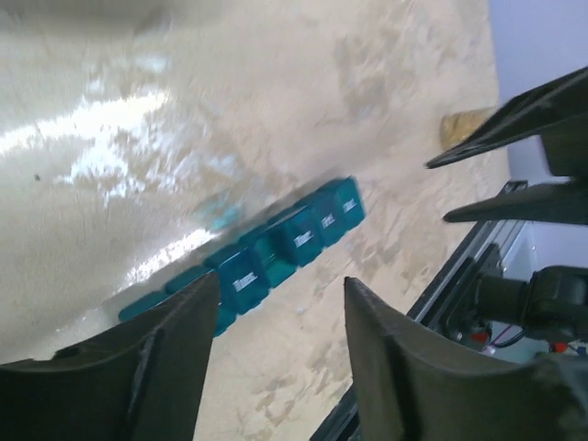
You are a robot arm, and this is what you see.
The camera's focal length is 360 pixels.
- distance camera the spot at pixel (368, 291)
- 12.4 centimeters.
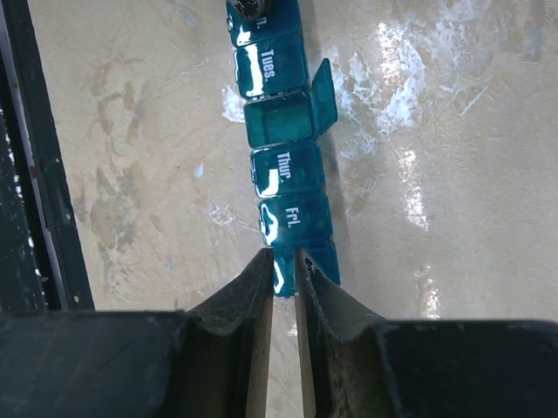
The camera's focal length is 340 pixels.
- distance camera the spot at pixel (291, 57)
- 18.4 centimeters.
